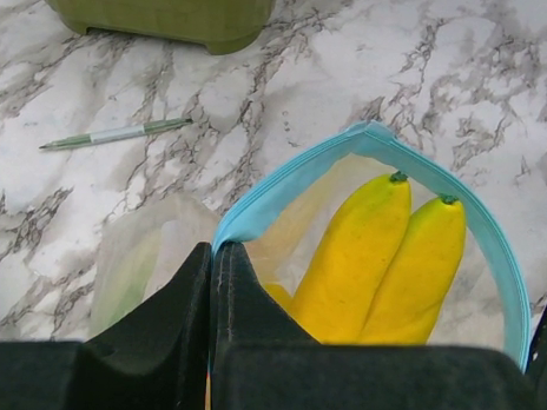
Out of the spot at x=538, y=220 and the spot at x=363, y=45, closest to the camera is the spot at x=538, y=220.
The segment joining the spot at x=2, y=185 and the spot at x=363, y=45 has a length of 38.0 centimetres.
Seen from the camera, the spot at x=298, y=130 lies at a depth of 48.0 centimetres.
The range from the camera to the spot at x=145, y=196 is 43.2 centimetres.
